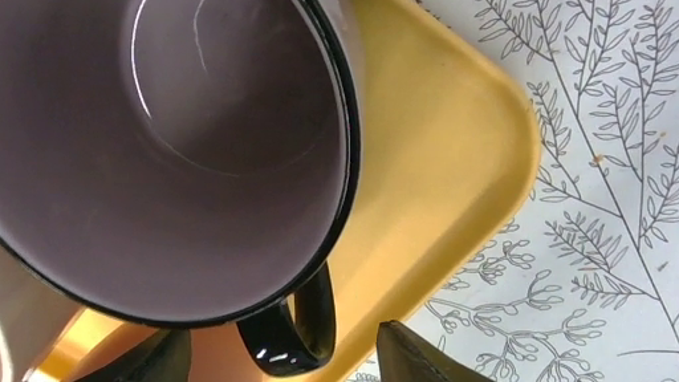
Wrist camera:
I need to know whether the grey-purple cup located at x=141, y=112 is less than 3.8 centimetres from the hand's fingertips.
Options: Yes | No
No
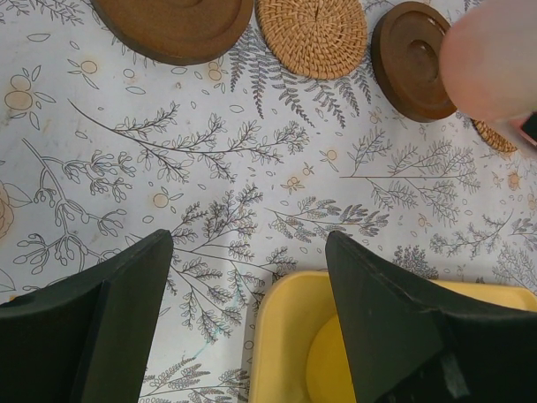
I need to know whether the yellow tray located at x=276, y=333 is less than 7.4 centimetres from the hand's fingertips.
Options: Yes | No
No
